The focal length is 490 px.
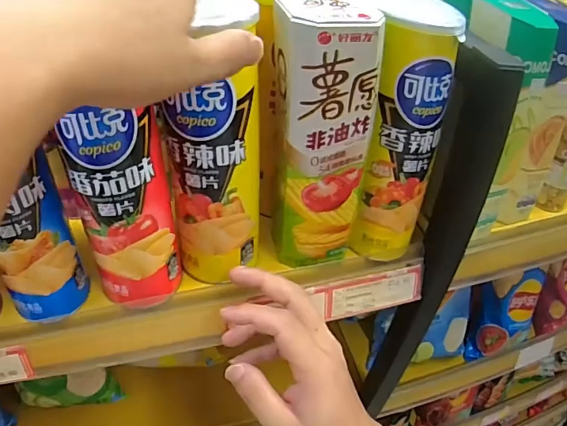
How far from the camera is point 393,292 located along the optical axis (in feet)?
1.420

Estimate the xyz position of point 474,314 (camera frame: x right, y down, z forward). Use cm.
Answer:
(29.2, 12.9, 67.5)

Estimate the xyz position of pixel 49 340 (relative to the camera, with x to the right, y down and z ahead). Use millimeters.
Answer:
(-183, 100, 342)

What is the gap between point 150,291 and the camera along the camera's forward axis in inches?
13.87

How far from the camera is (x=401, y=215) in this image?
1.278 ft

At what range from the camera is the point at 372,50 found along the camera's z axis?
276 mm

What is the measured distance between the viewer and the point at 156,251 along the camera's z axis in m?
0.332

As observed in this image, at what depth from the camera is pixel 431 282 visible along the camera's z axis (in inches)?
17.27

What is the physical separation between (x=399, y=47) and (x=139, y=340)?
0.297m

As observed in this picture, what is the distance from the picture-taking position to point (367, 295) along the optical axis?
16.73 inches

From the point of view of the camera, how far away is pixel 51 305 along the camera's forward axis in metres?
0.337

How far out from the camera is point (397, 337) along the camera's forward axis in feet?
1.653

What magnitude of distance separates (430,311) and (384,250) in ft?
0.334

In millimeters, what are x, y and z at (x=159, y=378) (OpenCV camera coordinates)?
(-159, 219, 601)
